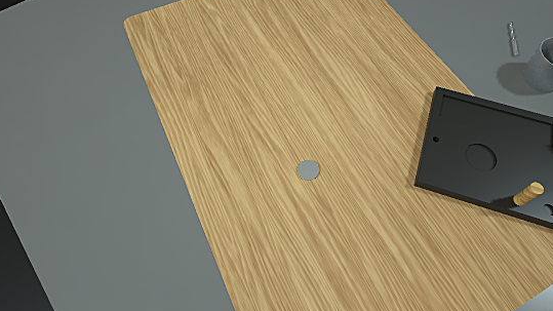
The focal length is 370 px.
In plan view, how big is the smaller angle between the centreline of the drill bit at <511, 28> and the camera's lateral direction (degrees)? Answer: 79°
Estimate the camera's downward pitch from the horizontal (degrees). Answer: 63°
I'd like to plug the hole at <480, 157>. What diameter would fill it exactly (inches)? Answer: 1.3 inches
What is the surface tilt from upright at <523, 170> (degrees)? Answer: 90°
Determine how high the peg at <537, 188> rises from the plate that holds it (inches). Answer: 1.3 inches
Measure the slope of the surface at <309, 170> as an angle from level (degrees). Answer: 0°
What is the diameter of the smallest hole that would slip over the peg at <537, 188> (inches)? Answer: 0.5 inches
